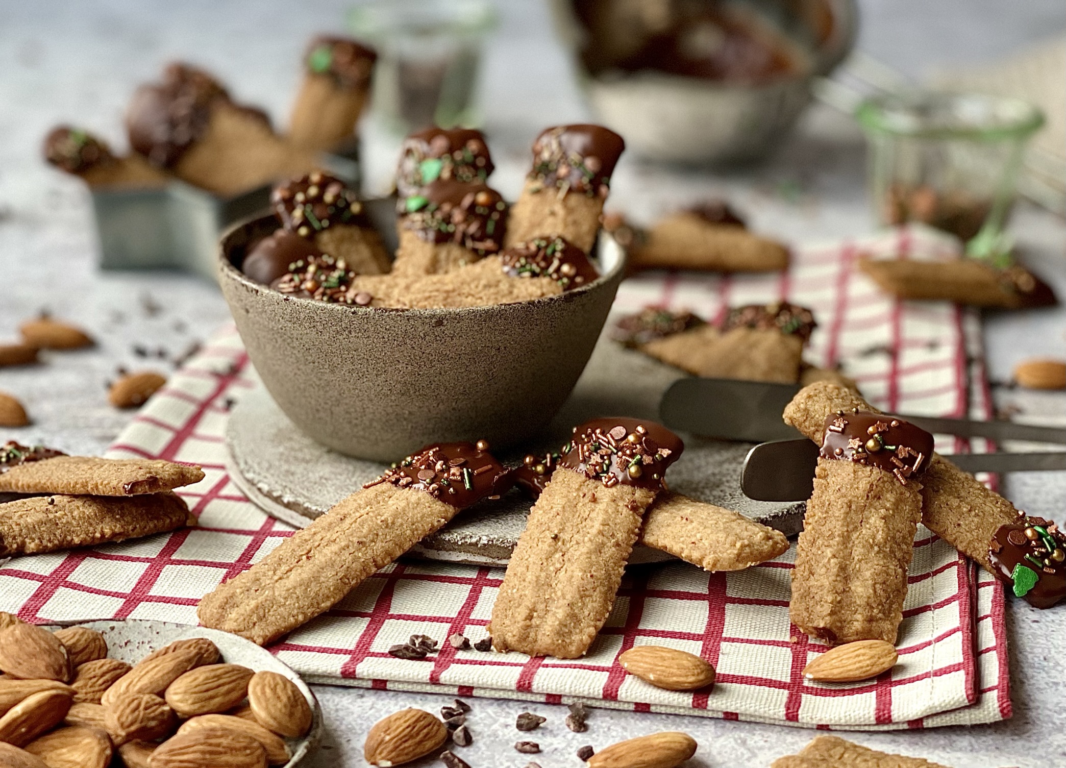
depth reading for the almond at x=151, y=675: 0.429 m
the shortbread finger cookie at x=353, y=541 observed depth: 0.470 m
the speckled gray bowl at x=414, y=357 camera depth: 0.490 m
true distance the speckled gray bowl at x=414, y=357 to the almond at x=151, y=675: 0.113 m
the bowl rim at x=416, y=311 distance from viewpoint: 0.483 m
